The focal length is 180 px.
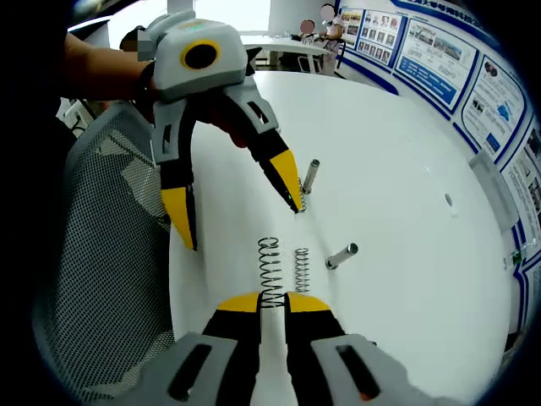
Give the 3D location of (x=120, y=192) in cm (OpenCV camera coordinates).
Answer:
(-19.7, -2.2, 16.6)

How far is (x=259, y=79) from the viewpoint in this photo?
0.501 m

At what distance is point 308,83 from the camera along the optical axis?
1.687ft

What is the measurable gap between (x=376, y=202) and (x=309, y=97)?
1.198 ft

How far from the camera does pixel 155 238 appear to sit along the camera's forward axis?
21.1 centimetres

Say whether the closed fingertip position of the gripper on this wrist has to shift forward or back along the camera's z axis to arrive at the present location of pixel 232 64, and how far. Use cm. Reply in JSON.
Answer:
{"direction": "back", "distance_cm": 2.4}

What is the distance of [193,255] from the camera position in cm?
19.5

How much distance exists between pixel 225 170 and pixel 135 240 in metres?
0.169

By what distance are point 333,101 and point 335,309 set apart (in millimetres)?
522

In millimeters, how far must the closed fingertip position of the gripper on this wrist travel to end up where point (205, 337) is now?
82

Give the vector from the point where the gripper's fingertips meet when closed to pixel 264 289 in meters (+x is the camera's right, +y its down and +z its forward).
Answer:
(-0.015, 0.025, 0.055)

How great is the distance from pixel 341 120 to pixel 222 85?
353 millimetres

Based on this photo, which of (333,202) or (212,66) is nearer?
(212,66)

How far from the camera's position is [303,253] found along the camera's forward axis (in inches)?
8.12

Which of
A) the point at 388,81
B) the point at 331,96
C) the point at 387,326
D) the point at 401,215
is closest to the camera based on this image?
the point at 387,326

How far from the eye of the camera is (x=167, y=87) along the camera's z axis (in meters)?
0.095

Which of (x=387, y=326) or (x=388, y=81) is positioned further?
(x=388, y=81)

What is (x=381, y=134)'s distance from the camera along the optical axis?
378mm

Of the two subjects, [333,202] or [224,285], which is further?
[333,202]

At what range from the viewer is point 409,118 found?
0.506 metres

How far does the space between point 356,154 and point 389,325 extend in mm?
302

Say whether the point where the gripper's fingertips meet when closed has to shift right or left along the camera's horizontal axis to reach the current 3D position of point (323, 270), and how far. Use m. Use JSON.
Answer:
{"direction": "right", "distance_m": 0.055}

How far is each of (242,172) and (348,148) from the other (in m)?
0.216

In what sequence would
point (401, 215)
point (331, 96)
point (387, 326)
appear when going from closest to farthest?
point (387, 326)
point (401, 215)
point (331, 96)

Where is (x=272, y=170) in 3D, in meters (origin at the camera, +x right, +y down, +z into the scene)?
(-0.001, -0.030, 0.134)

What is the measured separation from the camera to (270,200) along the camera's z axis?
0.797 feet

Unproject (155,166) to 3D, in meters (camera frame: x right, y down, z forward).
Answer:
(-0.191, -0.069, 0.235)
